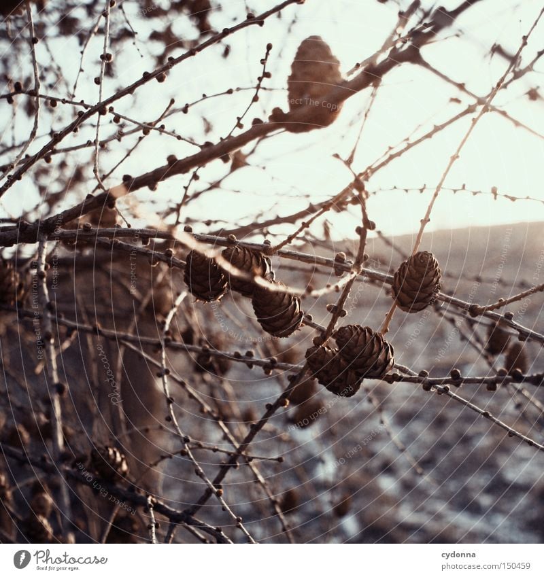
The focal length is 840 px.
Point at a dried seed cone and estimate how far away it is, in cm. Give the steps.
Pixel: (313, 84)
Endpoints: (311, 130), (316, 36)
Span in the image = sqrt((316 - 311)^2 + (130 - 36)^2) = 94 px
Actual span: about 3.4 cm
Depth = focal length * actual span / span in the image = 840 * 3.4 / 94 = 30.4 cm
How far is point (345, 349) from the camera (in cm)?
26.0
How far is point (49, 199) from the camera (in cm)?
36.4
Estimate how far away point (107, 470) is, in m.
0.316
